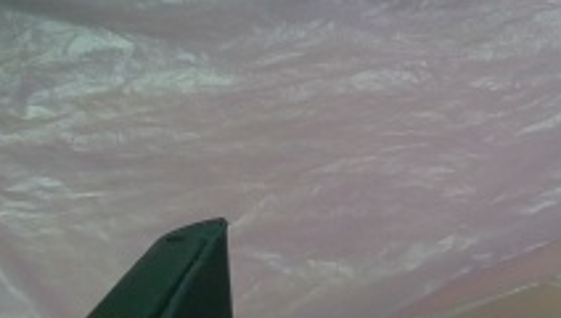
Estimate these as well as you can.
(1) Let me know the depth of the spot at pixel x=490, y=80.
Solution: around 198 mm
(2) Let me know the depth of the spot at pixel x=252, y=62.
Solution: around 204 mm
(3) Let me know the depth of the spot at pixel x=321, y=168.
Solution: around 172 mm
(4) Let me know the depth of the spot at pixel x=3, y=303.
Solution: around 144 mm
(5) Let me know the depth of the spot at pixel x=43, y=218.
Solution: around 161 mm
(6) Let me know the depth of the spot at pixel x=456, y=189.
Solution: around 166 mm
